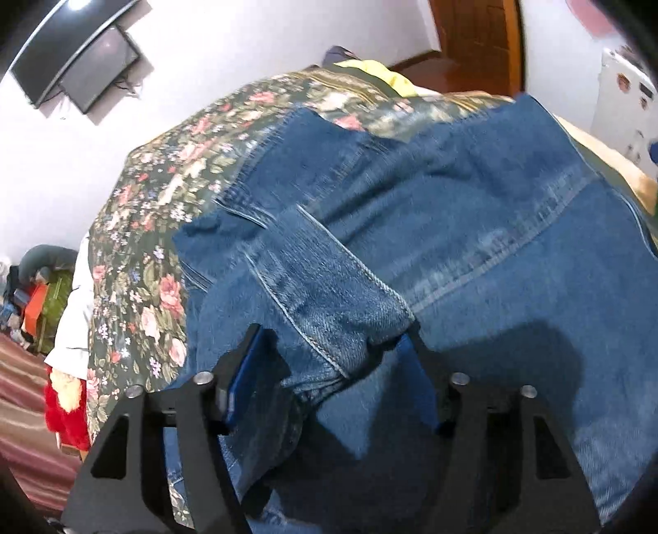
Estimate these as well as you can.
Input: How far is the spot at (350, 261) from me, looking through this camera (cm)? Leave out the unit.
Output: 11.5
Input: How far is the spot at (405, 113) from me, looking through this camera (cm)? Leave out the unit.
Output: 20.0
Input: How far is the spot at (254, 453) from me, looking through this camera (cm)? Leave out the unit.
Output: 8.5
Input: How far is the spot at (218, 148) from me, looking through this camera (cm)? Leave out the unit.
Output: 26.3
